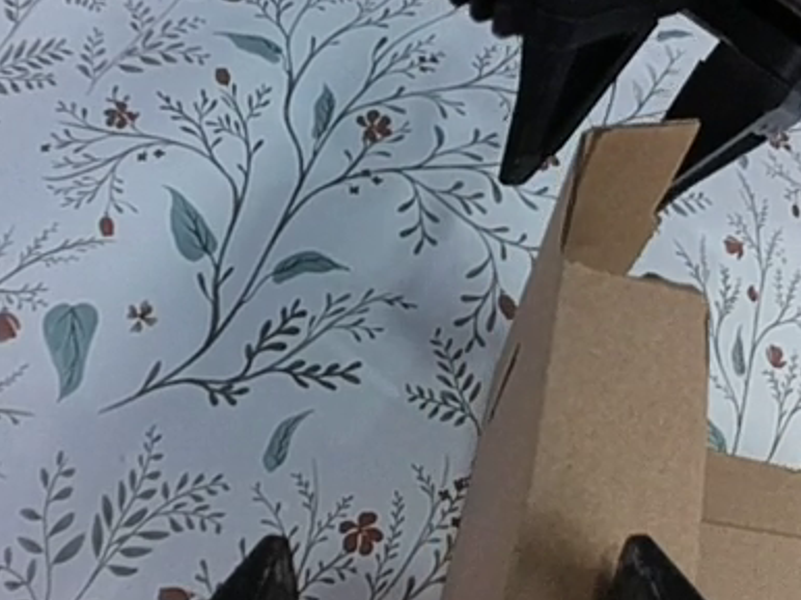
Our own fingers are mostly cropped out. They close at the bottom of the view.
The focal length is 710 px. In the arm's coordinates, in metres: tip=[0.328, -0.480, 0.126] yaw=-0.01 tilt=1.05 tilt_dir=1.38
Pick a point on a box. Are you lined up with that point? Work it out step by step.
Box: at (592, 457)
Where the gripper would land if lowered vertically: (333, 598)
Offset right in the image ≈ 0.022 m
Offset up in the image ≈ 0.018 m
Image right, in the arm's axes = (cos(yaw), sin(yaw)) = (cos(-0.01), sin(-0.01)) = (1.000, -0.010)
Image up, in the arm's axes = (-sin(yaw), cos(yaw)) = (0.010, 1.000)
Move = offset right × image right + offset up × image up = 0.022 × (1.000, -0.010) + 0.018 × (0.010, 1.000) = (0.022, 0.018) m
New position = tip + move = (0.328, -0.480) + (0.022, 0.018) = (0.350, -0.462) m
Distance to move = √(0.022² + 0.018²) = 0.028 m
Lined up (within 0.02 m)? 0.028 ≥ 0.02, so no
